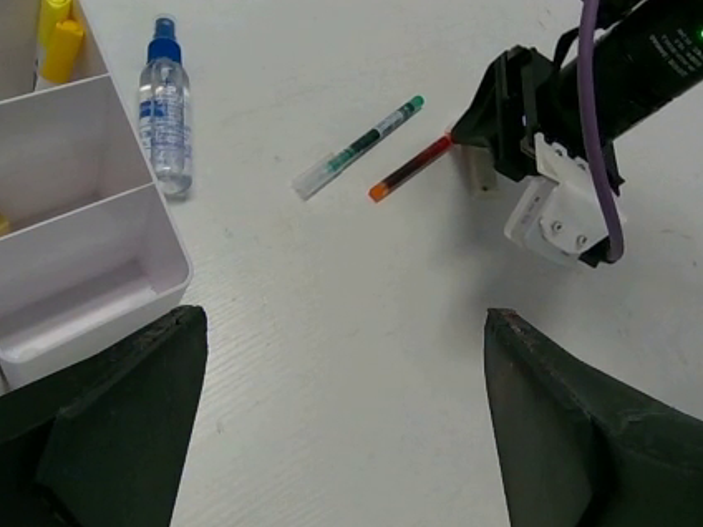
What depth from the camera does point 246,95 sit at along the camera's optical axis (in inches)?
18.55

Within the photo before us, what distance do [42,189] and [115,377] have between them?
29.8cm

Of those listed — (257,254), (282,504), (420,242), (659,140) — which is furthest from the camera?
(659,140)

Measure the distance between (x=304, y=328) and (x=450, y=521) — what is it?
147 millimetres

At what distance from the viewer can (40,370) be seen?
308 mm

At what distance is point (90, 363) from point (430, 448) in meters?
0.33

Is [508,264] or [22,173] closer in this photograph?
[22,173]

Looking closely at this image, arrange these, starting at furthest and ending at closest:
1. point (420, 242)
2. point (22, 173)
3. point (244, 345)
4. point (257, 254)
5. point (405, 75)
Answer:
point (405, 75) → point (420, 242) → point (257, 254) → point (244, 345) → point (22, 173)

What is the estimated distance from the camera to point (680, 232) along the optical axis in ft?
1.86

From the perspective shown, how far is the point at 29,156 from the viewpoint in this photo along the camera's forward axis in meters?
0.33

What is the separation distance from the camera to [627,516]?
0.07 metres

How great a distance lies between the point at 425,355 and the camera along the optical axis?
43.5 cm

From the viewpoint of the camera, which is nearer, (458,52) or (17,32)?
(17,32)

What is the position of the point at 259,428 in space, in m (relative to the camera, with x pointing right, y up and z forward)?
(-0.053, -0.095, 0.379)

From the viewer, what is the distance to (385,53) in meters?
0.54

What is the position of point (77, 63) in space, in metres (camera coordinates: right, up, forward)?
(-0.136, 0.099, 0.322)

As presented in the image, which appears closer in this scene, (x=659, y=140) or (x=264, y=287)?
(x=264, y=287)

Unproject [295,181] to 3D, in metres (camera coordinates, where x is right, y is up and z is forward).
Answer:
(-0.038, 0.057, 0.452)

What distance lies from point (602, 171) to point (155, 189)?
0.791 feet

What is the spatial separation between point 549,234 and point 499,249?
132 millimetres

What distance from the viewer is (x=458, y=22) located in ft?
1.91

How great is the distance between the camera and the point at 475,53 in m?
0.57

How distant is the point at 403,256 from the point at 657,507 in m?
0.40
